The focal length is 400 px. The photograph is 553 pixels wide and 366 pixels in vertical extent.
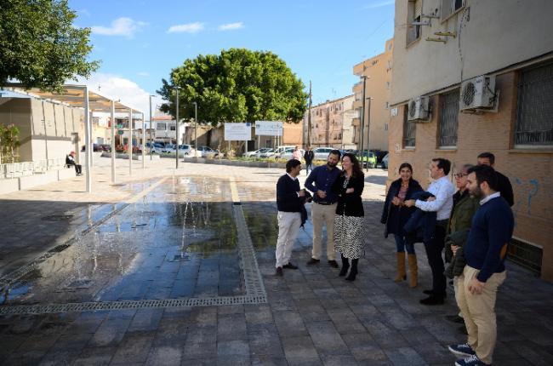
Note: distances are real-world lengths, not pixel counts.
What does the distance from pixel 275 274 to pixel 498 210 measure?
3.45m

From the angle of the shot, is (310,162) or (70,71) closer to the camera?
(70,71)

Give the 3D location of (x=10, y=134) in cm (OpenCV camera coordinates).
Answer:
(-1135, -209, 1688)

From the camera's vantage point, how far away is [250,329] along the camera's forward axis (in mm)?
4102

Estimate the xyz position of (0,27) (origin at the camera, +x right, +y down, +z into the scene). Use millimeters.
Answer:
(-6202, -3488, 8883)

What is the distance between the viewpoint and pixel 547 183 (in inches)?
238

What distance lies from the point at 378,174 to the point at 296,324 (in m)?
22.7

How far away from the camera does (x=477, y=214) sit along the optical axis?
3.32m

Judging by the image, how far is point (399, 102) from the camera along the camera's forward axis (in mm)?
12641

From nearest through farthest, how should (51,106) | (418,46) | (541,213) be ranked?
(541,213)
(418,46)
(51,106)

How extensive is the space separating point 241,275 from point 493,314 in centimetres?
344

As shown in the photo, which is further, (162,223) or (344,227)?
(162,223)

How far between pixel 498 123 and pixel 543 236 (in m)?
2.33

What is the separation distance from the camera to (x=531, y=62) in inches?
253

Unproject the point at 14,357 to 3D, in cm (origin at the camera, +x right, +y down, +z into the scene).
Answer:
(-234, 155, 353)

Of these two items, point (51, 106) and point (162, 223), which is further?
point (51, 106)

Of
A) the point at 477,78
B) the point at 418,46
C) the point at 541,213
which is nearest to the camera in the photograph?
the point at 541,213

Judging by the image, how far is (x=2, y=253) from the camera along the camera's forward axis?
22.2ft

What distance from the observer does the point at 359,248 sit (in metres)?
5.57

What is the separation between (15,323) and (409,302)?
14.7 feet

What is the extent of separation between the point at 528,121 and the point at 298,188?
4251 millimetres

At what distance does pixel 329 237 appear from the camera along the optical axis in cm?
629

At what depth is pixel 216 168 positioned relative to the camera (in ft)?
95.7
